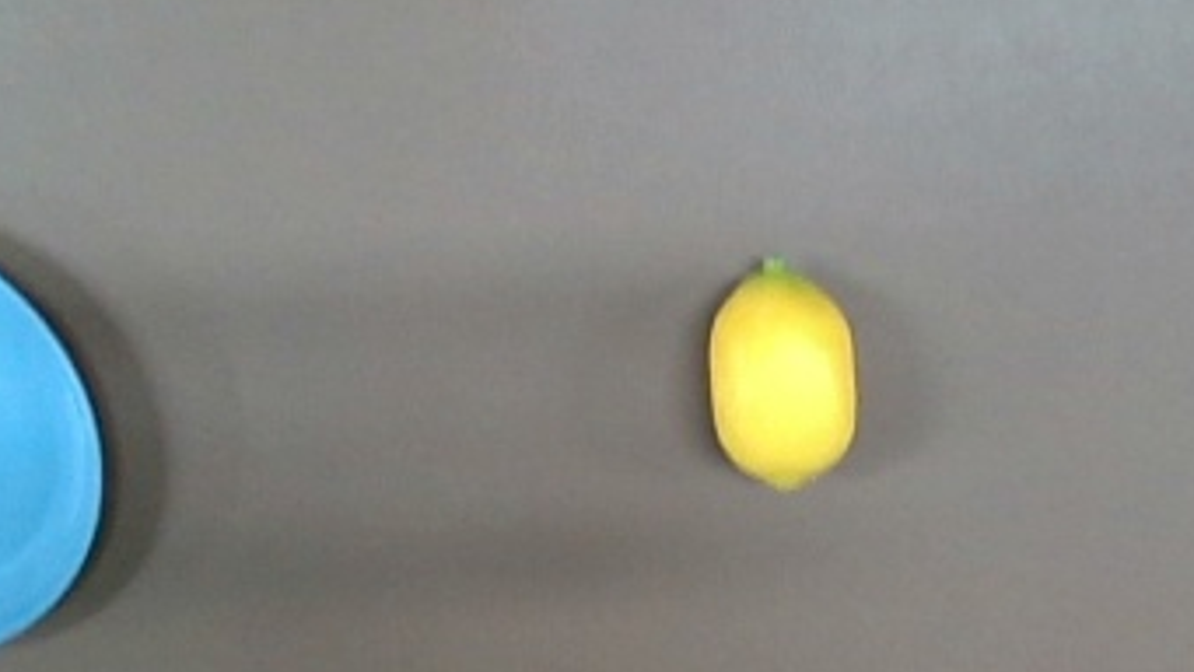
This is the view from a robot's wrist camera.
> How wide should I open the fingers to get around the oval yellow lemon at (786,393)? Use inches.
I'd estimate 2.2 inches.
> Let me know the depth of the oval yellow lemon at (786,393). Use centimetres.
53.3 centimetres from the camera.
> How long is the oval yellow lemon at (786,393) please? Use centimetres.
9.2 centimetres.
